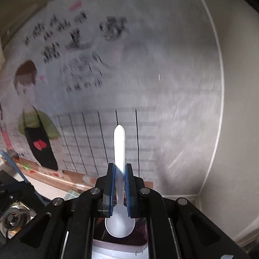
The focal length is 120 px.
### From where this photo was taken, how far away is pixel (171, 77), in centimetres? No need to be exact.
The image puts pixel (171, 77) at a depth of 20 centimetres.

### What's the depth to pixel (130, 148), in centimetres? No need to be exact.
Relative to the camera, pixel (130, 148) sits at a depth of 28 centimetres.

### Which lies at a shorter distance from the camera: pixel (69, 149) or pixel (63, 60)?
Of pixel (69, 149) and pixel (63, 60), the lower depth value goes to pixel (63, 60).

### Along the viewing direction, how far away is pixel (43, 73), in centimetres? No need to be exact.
By my estimate, pixel (43, 73) is 24 centimetres from the camera.

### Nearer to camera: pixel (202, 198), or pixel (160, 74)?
Comparing pixel (202, 198) with pixel (160, 74), the nearer to the camera is pixel (160, 74).

